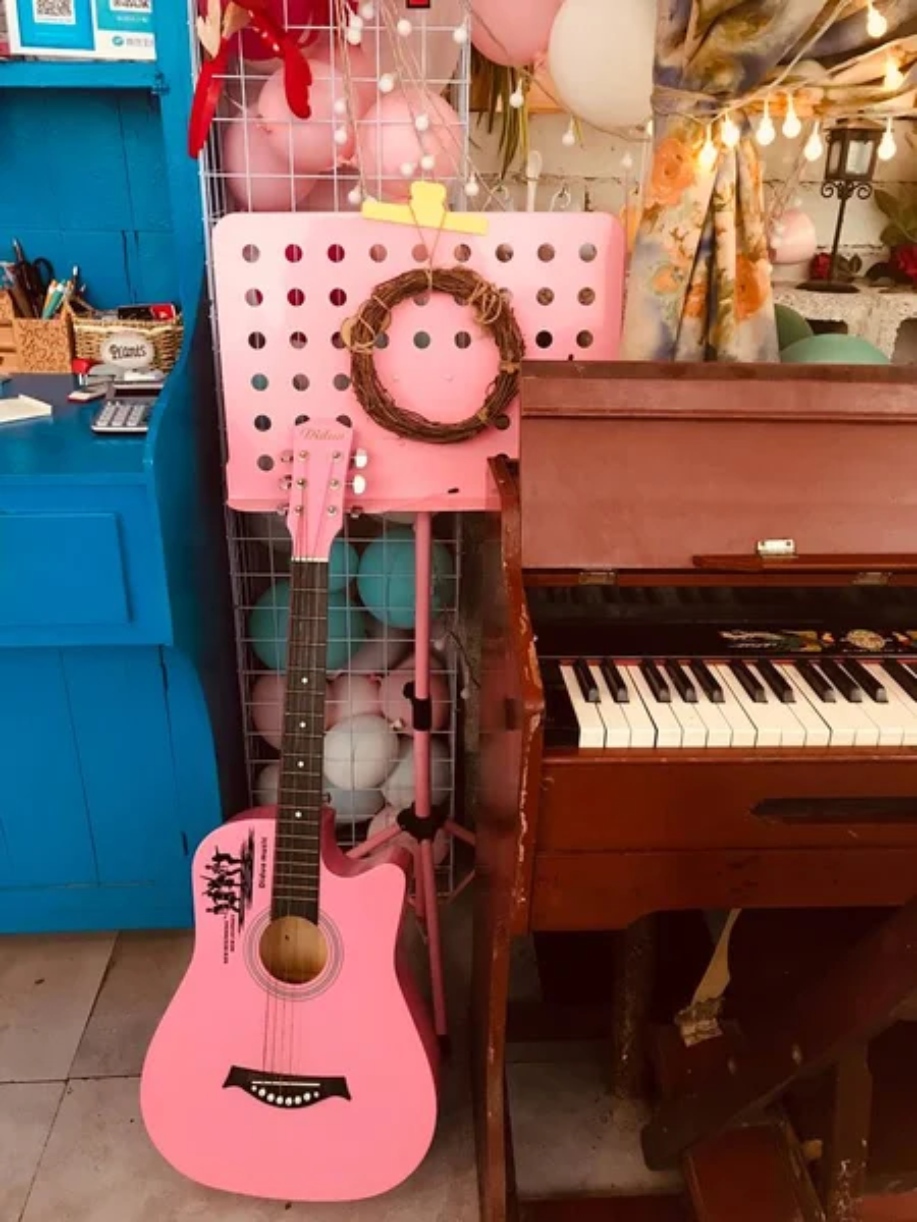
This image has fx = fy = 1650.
Let me know the depth of the guitar bridge. Roughly is fine.
Answer: 2.0 meters.
depth from camera for the grapevine wreath
Roughly is fine.
Answer: 2.0 meters.
Which one is less deep in the scene, the teal balloon at (280,626) or the pink music stand?
Answer: The pink music stand.
How far does the camera sit from the pink balloon at (322,117)? Roughly is fine.
Answer: 2.1 meters.
camera to the pink acoustic guitar distance pls
Roughly is fine.
Answer: 2.1 meters.
